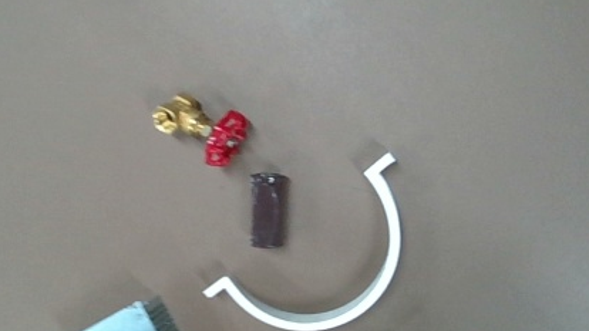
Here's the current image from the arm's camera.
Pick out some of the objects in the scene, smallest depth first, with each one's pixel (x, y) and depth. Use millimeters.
1. brass valve with red knob: [224, 138], 448 mm
2. dark cylindrical capacitor: [269, 191], 461 mm

